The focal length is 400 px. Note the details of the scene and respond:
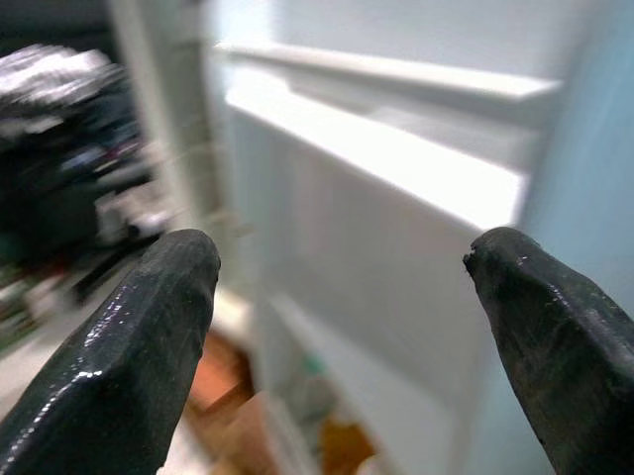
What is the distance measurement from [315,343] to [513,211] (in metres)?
0.262

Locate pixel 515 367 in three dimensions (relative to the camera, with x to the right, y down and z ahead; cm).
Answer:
(4.2, 2.9, 8.2)

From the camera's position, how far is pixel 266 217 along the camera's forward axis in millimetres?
460

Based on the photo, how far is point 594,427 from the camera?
0.061 m

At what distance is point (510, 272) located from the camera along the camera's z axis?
0.269 ft

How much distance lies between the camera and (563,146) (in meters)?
0.138

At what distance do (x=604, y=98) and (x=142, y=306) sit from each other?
0.484 ft

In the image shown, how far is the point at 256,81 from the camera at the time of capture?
0.364 metres

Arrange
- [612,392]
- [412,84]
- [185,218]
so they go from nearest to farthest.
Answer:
[612,392] → [412,84] → [185,218]

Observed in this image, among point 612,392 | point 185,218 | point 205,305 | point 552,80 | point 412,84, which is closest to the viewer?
point 612,392

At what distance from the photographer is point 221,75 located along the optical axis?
381mm

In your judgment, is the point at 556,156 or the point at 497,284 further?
the point at 556,156

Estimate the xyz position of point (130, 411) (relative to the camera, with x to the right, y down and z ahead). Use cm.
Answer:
(-2.8, 2.8, 6.0)

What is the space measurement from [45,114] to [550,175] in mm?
1325

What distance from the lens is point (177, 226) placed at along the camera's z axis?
867 millimetres

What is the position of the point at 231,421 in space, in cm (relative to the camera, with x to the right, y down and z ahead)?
(-20.3, 46.4, 96.3)

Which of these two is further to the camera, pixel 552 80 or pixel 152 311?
pixel 552 80

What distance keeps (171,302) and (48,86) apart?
1.379 meters

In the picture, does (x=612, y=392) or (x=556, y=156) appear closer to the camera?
(x=612, y=392)

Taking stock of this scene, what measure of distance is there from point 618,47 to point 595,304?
97 millimetres

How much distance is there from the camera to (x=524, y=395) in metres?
0.079

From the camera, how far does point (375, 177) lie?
23.2 centimetres
